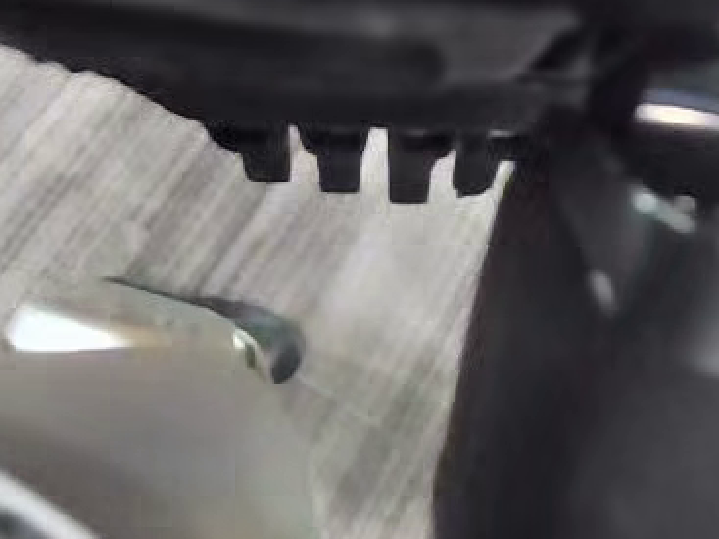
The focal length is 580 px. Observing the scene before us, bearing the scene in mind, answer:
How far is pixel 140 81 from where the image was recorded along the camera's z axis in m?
0.063

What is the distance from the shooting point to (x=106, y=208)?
1.803ft

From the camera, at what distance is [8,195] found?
539 millimetres

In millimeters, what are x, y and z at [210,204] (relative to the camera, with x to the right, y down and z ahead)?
(-141, -62, 562)

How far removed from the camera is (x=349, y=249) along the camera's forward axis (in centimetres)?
58.4

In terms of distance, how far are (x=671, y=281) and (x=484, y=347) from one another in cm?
2.7

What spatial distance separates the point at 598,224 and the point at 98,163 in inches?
22.42

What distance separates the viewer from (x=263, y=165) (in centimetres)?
11.7

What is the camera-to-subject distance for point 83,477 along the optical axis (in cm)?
15.8

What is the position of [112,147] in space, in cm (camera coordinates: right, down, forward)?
(-22.8, -11.3, 55.0)

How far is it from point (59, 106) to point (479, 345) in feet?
1.889

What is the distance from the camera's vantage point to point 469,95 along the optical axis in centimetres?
5.9

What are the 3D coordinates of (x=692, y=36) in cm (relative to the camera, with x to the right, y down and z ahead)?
(3.1, -2.1, 5.1)

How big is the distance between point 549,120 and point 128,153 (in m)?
0.552

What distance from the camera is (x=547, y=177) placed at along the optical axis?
0.060 meters

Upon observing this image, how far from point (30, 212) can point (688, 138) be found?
589 mm

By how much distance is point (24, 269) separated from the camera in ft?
1.771
